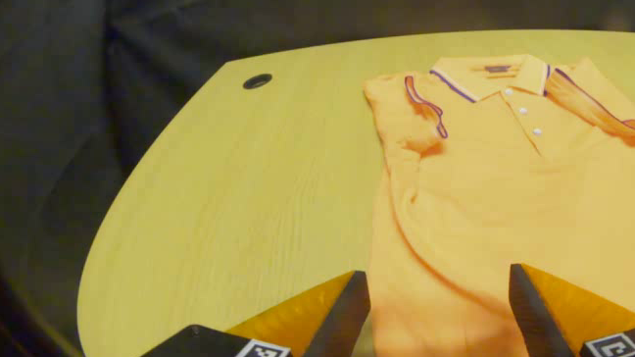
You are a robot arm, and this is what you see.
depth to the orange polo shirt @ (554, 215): 20.4 centimeters
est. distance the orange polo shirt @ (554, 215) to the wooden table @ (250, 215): 28.4 centimeters
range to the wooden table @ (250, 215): 31.8 centimeters
